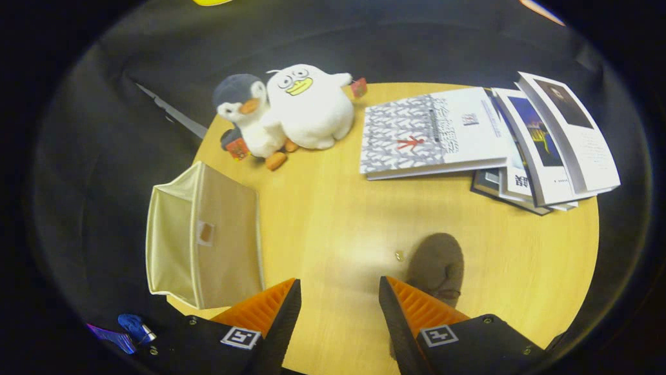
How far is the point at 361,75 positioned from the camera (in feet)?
1.83

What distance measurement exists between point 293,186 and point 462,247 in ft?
1.17

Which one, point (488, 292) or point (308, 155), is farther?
point (308, 155)

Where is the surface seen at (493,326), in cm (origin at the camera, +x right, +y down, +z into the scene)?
(7.1, 6.9, 5.1)

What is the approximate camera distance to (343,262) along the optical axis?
0.35m

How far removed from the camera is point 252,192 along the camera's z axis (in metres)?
0.46

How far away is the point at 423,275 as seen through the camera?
0.25 m

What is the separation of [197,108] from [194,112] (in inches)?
2.04

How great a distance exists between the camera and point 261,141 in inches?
16.32

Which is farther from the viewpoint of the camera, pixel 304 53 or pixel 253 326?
pixel 304 53

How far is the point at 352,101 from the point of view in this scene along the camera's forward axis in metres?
0.51

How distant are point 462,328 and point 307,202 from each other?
0.38m

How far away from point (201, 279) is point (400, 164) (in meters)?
0.37

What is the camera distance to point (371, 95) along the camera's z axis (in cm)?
50.0

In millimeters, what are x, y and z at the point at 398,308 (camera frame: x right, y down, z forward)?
(36, 77, 96)

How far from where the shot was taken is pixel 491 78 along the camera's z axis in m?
0.41

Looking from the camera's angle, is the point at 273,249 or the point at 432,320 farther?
the point at 273,249

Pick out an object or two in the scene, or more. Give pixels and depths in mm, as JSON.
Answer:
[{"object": "brown shoe", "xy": [436, 266], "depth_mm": 242}, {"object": "round pale wooden tabletop", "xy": [335, 228], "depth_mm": 381}]
